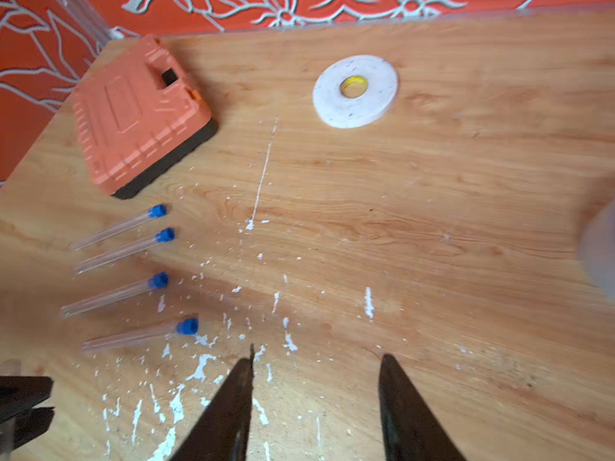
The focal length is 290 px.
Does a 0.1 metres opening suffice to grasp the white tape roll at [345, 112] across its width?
No
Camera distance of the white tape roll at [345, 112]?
16.4 inches
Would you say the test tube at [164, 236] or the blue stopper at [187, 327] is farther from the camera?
The test tube
